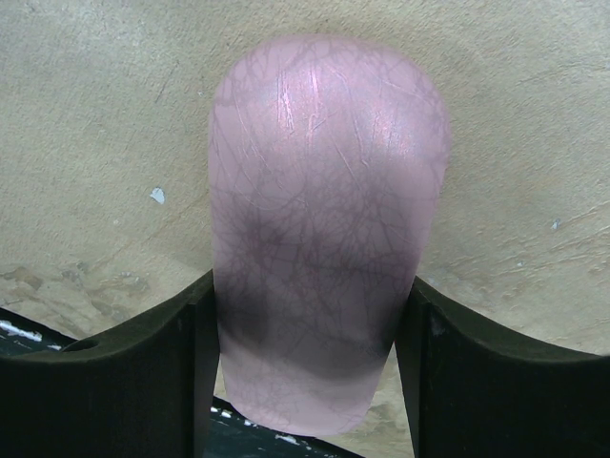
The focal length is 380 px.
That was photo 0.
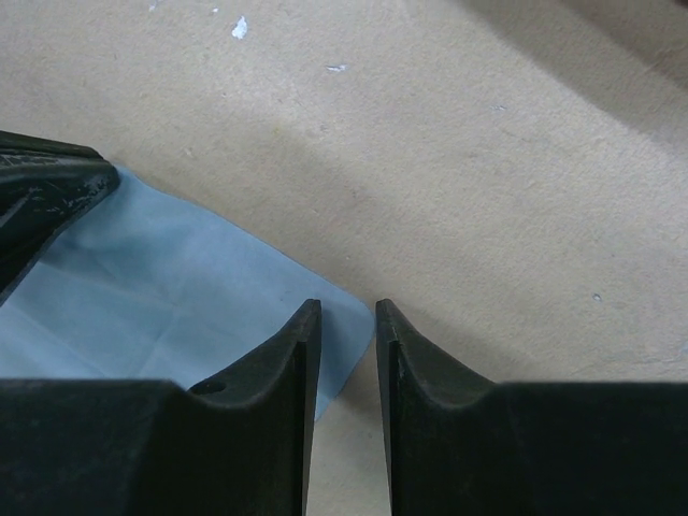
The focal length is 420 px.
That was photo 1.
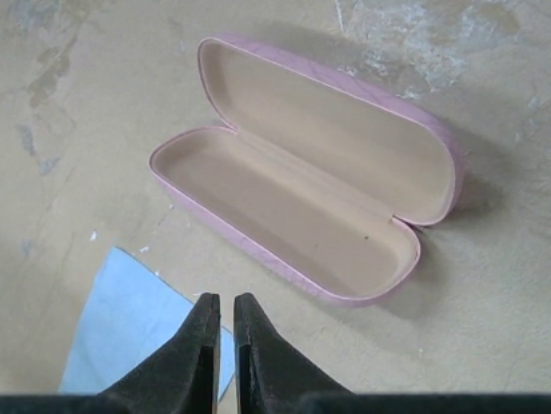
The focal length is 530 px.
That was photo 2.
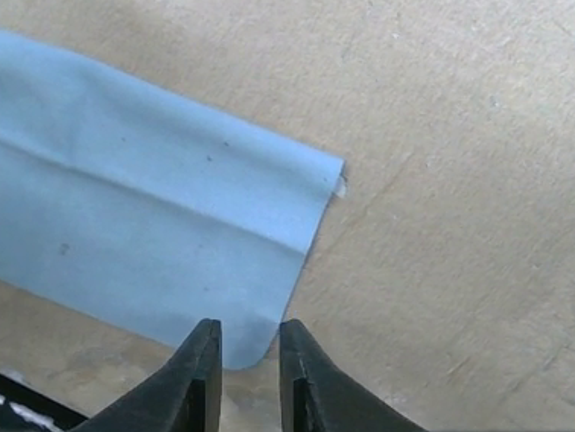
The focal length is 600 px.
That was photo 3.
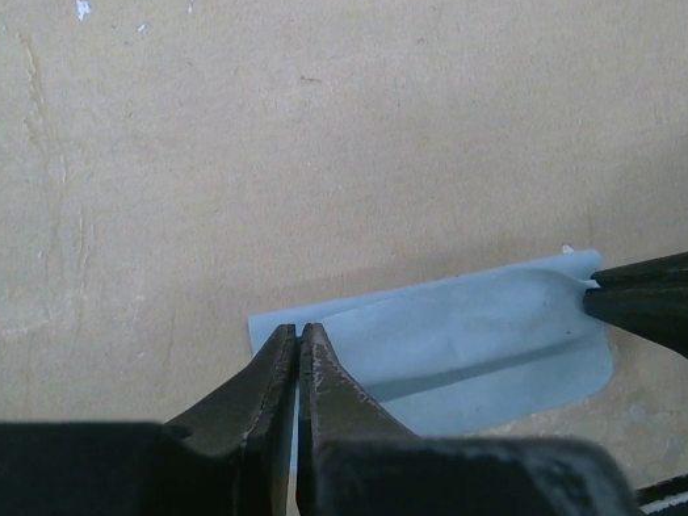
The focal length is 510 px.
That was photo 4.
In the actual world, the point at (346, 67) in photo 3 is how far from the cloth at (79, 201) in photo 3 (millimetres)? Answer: Approximately 81 millimeters.
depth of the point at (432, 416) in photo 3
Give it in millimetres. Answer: That's 173 millimeters.
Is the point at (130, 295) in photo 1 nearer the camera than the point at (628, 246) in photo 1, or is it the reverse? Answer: That would be the point at (628, 246) in photo 1.
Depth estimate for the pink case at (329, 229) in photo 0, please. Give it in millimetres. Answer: Around 94 millimeters.
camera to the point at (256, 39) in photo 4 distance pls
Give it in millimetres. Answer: The point at (256, 39) in photo 4 sits about 196 millimeters away.
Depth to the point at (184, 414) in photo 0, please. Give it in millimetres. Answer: I'd say 95 millimeters.
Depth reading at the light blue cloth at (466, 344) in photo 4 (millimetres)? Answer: About 198 millimeters from the camera.
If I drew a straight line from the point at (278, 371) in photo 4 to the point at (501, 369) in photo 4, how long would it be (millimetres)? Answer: Somewhere around 125 millimeters.
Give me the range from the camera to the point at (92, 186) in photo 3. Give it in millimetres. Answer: Depth: 164 millimeters.
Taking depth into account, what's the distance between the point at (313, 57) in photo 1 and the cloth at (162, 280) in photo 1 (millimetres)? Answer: It comes to 100 millimeters.
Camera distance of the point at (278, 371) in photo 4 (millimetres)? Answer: Depth: 106 millimeters.
